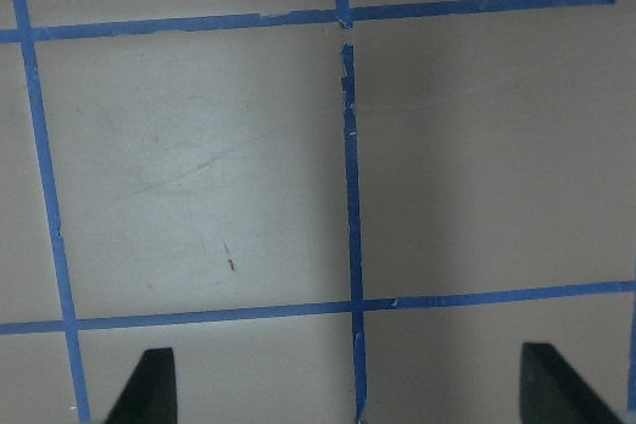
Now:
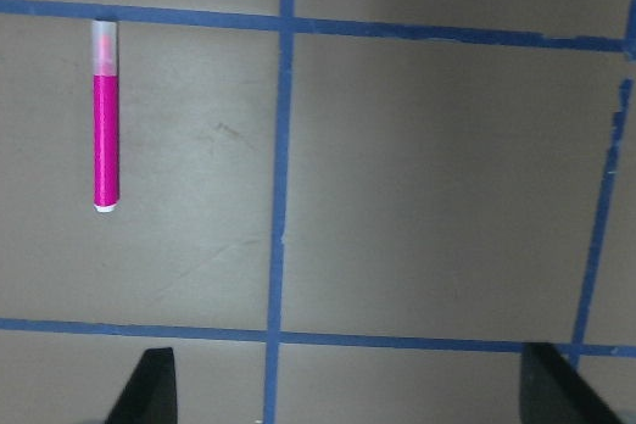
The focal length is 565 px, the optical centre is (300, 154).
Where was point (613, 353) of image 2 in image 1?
[394, 306]
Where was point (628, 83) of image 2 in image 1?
[348, 49]
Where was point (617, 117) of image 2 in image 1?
[344, 82]
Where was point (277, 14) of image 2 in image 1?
[14, 27]
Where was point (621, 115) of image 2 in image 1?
[348, 79]
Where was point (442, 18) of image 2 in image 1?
[164, 12]
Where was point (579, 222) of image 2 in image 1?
[333, 184]
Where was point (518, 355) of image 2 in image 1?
[306, 317]
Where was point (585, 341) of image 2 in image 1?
[365, 297]
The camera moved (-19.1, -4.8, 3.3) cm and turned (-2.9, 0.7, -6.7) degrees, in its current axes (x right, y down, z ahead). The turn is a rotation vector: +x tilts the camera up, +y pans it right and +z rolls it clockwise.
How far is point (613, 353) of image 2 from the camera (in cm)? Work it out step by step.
Same point in image 1: (394, 306)
Lens distortion: small
Without the rotation = (394, 306) rotated by (2.9, -0.7, 6.7) degrees = (369, 285)
Parallax in x = 369 - 613 = -244 px
Pixels from centre = 369 - 300 = 69 px
Depth = (focal length * move right - pixels from centre * move ahead) / parallax = (565 * (-19.1) - 69 * 3.3) / (-244) = (-10791.5 - 227.7) / (-244) = -11019.2 / (-244) = 45.2 cm
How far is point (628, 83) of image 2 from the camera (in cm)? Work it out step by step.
Same point in image 1: (348, 49)
Lens distortion: small
Without the rotation = (348, 49) rotated by (2.9, -0.7, 6.7) degrees = (355, 25)
Parallax in x = 355 - 628 = -273 px
Pixels from centre = 355 - 300 = 55 px
Depth = (focal length * move right - pixels from centre * move ahead) / parallax = (565 * (-19.1) - 55 * 3.3) / (-273) = (-10791.5 - 181.5) / (-273) = -10973 / (-273) = 40.2 cm
